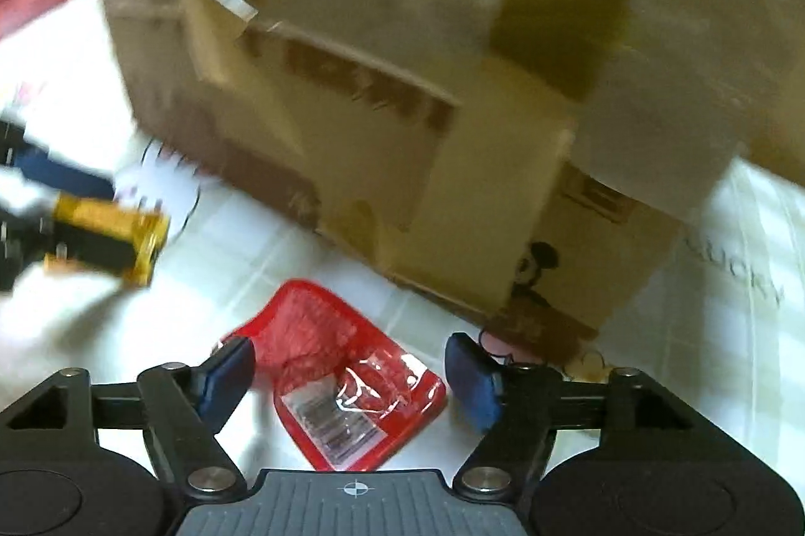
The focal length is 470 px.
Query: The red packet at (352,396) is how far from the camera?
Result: roughly 17.0 centimeters
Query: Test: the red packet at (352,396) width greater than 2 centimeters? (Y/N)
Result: Y
